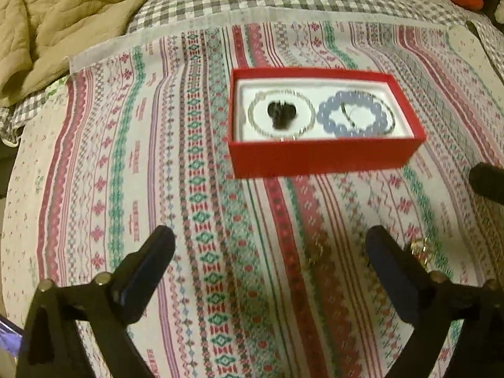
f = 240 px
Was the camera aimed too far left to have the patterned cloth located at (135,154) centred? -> No.
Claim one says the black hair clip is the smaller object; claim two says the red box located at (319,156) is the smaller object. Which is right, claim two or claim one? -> Claim one.
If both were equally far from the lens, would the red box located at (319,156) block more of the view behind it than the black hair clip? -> Yes.
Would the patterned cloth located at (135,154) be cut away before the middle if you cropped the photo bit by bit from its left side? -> Yes.
